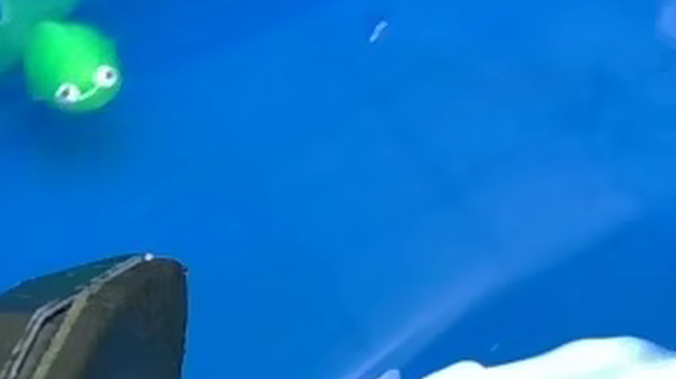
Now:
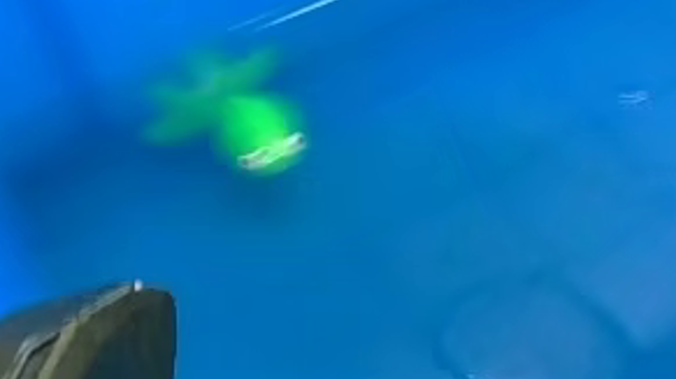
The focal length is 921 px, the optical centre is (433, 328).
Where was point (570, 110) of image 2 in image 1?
[459, 16]
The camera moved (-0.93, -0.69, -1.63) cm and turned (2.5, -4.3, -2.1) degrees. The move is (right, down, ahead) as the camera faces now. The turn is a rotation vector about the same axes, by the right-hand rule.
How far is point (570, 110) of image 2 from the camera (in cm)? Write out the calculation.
In image 1: (459, 16)
Lens distortion: small
Without the rotation = (459, 16) rotated by (-2.5, 4.3, 2.1) degrees = (538, 61)
Shift in y = 61 - 110 = -49 px
Pixels from centre = 61 - 328 = -267 px
Depth = (focal length * move down - pixels from centre * move ahead) / shift = (921 * (-0.69) - (-267) * (-1.63)) / (-49) = (-635.49 - 435.21) / (-49) = -1070.7 / (-49) = 21.9 cm
